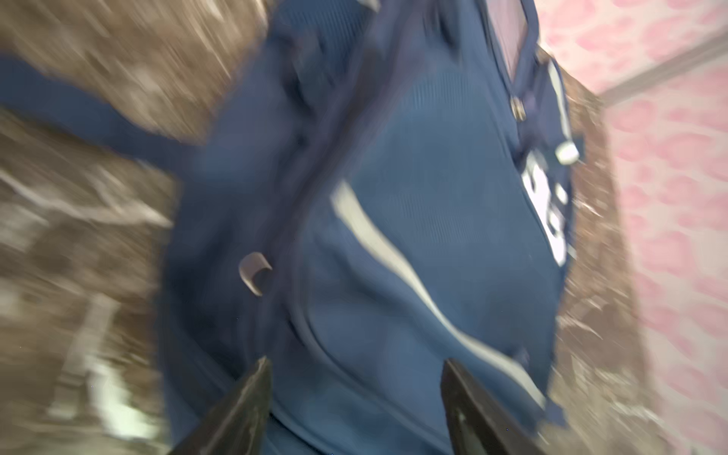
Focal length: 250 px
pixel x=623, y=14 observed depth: 47.7 centimeters
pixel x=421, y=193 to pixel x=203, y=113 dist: 16.2 centimeters
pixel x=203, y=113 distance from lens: 18.3 centimeters
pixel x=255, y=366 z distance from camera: 8.6 centimeters
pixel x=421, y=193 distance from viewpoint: 14.2 centimeters
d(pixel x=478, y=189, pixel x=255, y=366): 15.9 centimeters
